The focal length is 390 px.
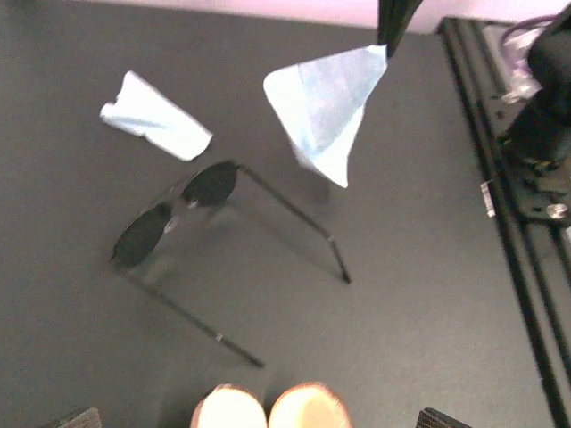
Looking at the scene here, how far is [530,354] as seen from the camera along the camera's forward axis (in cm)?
31.9

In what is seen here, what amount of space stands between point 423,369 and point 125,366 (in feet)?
0.740

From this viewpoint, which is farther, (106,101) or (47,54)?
(47,54)

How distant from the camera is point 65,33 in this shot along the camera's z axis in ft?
1.765

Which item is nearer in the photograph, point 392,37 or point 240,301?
point 392,37

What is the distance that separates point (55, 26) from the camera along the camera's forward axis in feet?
1.801

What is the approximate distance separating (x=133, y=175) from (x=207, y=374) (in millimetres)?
216

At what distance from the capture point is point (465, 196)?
41.4cm

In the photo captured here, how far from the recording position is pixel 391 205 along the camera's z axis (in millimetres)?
398

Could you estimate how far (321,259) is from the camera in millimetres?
353

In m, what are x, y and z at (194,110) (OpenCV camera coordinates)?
(-0.110, -0.124, 0.459)

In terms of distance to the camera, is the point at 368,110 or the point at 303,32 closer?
the point at 368,110

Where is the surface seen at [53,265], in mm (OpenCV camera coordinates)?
(-202, 45, 322)

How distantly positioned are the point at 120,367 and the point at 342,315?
177 mm

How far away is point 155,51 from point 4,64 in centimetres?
19.7

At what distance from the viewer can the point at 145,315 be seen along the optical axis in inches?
12.02

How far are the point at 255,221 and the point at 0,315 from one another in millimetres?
226

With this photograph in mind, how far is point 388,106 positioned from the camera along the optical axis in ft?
1.621

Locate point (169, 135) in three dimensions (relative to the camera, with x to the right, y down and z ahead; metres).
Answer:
(-0.129, -0.087, 0.425)

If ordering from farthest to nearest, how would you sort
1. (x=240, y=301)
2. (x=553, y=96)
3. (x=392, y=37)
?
1. (x=553, y=96)
2. (x=240, y=301)
3. (x=392, y=37)

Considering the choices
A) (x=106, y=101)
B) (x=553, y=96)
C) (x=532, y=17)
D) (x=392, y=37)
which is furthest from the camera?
(x=532, y=17)

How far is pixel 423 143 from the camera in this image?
1.503 feet

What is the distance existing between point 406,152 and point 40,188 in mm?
390
